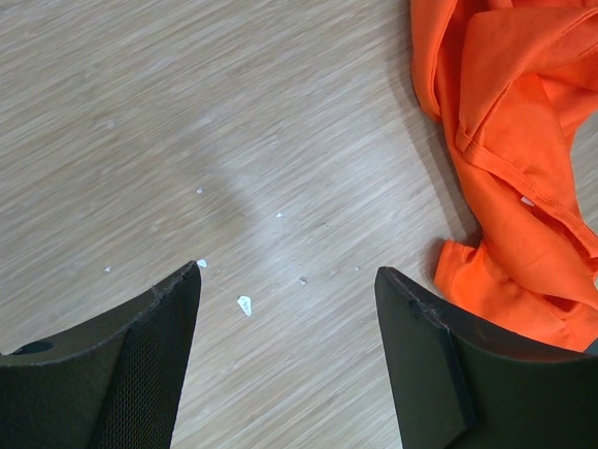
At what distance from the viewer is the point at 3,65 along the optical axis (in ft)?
0.80

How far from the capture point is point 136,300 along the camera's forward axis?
0.11 meters

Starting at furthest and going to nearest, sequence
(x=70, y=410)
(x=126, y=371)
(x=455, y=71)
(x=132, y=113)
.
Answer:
(x=455, y=71)
(x=132, y=113)
(x=126, y=371)
(x=70, y=410)

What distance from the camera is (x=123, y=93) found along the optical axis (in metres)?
0.26

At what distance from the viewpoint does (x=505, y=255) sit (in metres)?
0.32

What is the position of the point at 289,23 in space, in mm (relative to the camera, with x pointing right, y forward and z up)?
(-7, 287, 143)

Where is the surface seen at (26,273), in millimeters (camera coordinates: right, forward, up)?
(-177, 261, -31)

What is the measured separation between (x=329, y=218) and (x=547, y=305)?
191 millimetres

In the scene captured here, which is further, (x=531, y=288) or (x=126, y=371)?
(x=531, y=288)

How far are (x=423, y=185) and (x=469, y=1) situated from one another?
0.14 metres

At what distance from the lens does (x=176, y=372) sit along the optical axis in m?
0.12

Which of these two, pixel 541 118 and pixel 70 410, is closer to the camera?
pixel 70 410

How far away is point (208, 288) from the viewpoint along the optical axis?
0.960ft

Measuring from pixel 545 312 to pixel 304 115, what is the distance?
248 mm

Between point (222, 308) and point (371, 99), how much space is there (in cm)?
19.3

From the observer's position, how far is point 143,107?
0.880ft

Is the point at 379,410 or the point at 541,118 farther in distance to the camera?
the point at 379,410

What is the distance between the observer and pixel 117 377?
78mm

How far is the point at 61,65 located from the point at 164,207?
0.11m

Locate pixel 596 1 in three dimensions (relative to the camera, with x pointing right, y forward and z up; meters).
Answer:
(0.234, 0.314, 0.175)

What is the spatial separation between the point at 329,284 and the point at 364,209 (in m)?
0.07

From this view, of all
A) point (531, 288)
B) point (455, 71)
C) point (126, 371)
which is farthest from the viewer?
point (531, 288)

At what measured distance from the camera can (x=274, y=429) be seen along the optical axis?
12.52 inches
